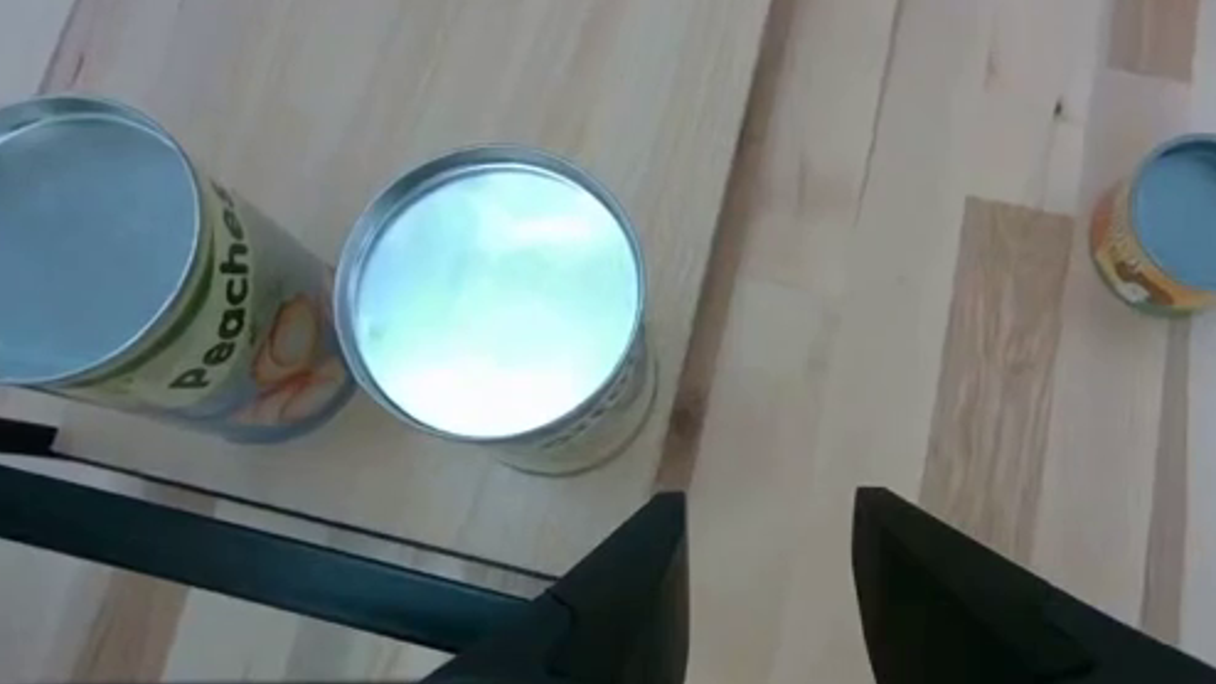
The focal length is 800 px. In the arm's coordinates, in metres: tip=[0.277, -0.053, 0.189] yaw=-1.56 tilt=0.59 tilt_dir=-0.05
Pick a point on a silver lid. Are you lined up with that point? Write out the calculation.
Silver lid: at (488, 303)
Spot straight below the gripper: (703, 562)
Gap right in the image ~ -0.053 m
Gap up in the image ~ 0.053 m
Image right, in the arm's axes = (cos(yaw), sin(yaw)) = (cos(-1.56), sin(-1.56)) = (0.011, -1.000)
Image up, in the arm's axes = (-sin(yaw), cos(yaw)) = (1.000, 0.011)
Move = gap right * image right + gap up * image up = -0.053 * (0.011, -1.000) + 0.053 * (1.000, 0.011) = (0.052, 0.054) m
Target = tip + move = (0.277, -0.053) + (0.052, 0.054) = (0.329, 0.001) m
Distance to move = sqrt(0.052**2 + 0.054**2) = 0.075 m
Lined up (within 0.02 m)? 0.075 >= 0.02, so no
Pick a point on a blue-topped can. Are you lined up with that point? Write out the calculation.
Blue-topped can: at (1195, 222)
Spot straight below the gripper: (703, 562)
Gap right in the image ~ 0.189 m
Gap up in the image ~ 0.127 m
Image right, in the arm's axes = (cos(yaw), sin(yaw)) = (cos(-1.56), sin(-1.56)) = (0.011, -1.000)
Image up, in the arm's axes = (-sin(yaw), cos(yaw)) = (1.000, 0.011)
Move = gap right * image right + gap up * image up = 0.189 * (0.011, -1.000) + 0.127 * (1.000, 0.011) = (0.129, -0.188) m
Target = tip + move = (0.277, -0.053) + (0.129, -0.188) = (0.406, -0.241) m
Distance to move = sqrt(0.129**2 + (-0.188)**2) = 0.228 m
Lined up (within 0.02 m)? 0.228 >= 0.02, so no
